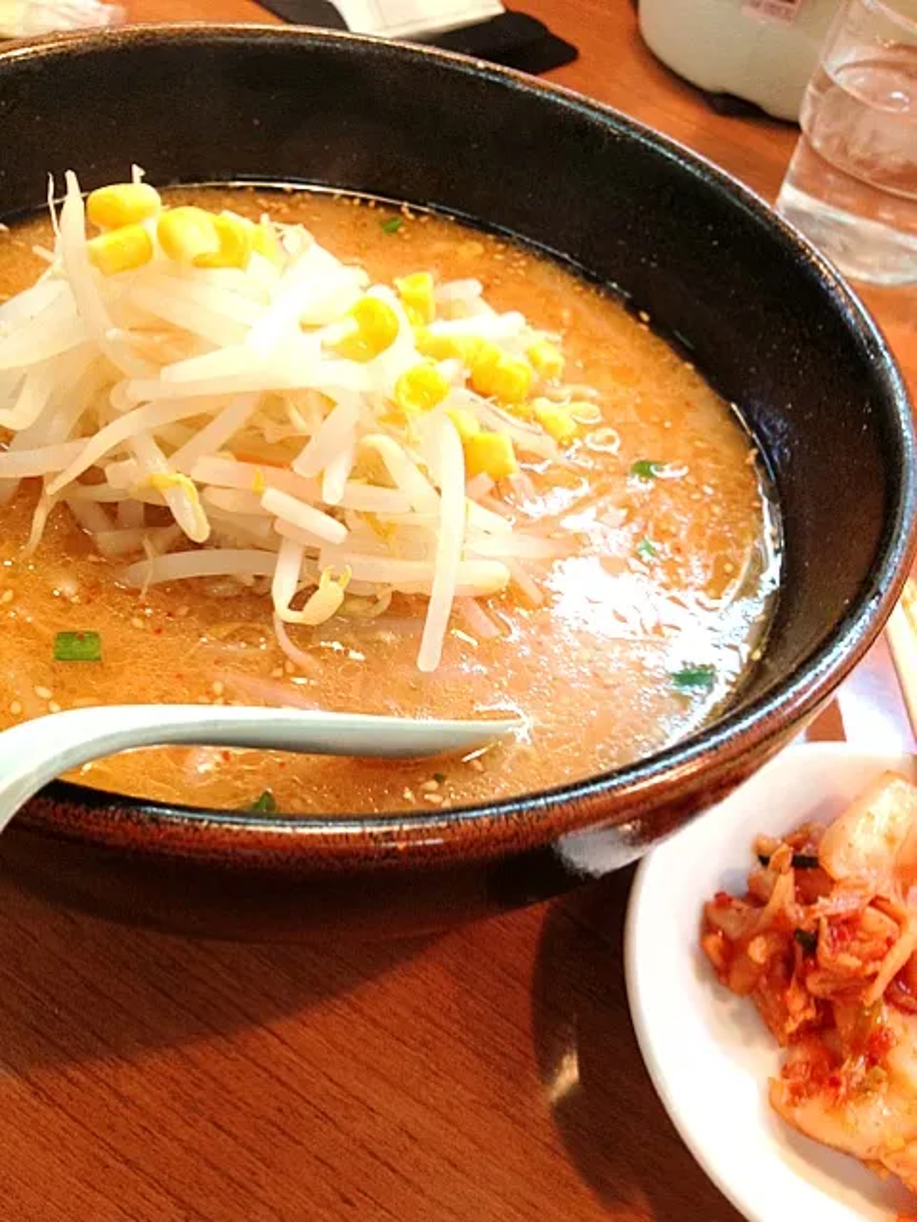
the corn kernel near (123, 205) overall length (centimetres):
1.1
